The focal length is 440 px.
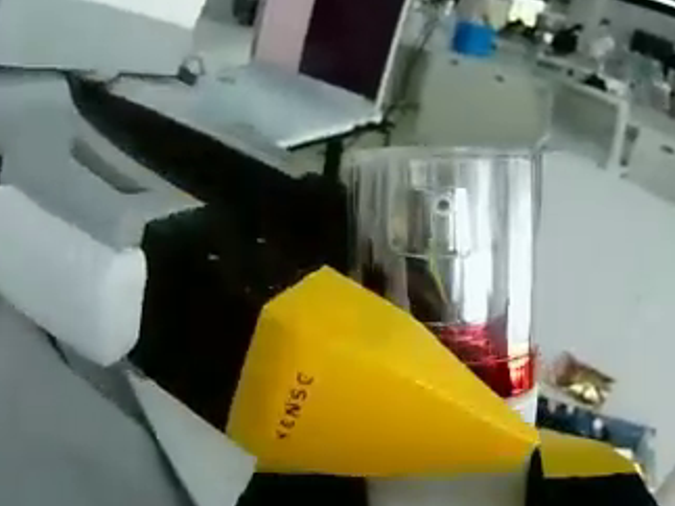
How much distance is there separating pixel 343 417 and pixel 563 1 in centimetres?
577.8

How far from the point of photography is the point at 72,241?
6.2 centimetres

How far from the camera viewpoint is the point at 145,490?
0.918ft

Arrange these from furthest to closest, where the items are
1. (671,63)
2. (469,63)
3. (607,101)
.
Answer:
(671,63), (469,63), (607,101)

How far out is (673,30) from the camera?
3.45 metres

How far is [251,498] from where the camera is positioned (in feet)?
0.27

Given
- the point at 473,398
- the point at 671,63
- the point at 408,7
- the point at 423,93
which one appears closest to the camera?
the point at 473,398

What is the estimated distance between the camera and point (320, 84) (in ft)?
2.27

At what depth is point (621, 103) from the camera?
5.085 ft

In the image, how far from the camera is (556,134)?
195.6 centimetres

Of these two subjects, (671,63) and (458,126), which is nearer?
(458,126)

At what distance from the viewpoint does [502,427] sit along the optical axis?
2.55 inches

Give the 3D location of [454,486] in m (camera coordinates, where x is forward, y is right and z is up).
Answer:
(0.084, 0.022, -0.050)

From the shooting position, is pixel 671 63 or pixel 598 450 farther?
pixel 671 63

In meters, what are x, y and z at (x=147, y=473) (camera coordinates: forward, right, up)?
(0.292, -0.157, -0.166)

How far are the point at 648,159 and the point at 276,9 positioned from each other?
2.17 meters

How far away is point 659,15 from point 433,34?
119.70 inches

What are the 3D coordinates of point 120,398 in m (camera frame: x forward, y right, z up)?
(0.345, -0.199, -0.125)

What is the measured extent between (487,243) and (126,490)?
0.34 meters

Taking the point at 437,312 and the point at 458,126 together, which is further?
the point at 458,126

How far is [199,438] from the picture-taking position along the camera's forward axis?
1.076 feet

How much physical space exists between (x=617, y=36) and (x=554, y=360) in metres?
5.30

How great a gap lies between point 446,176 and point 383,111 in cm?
61.0
